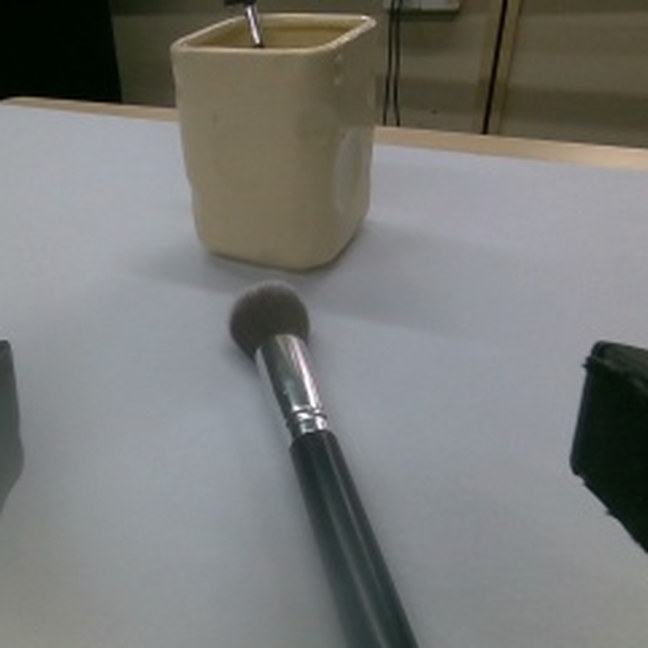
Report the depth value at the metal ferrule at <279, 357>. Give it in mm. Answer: around 226 millimetres
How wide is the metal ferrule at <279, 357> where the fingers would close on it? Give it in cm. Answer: around 1.7 centimetres
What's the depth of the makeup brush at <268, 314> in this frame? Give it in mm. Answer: around 240 millimetres
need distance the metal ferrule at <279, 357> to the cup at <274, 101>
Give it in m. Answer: around 0.110 metres
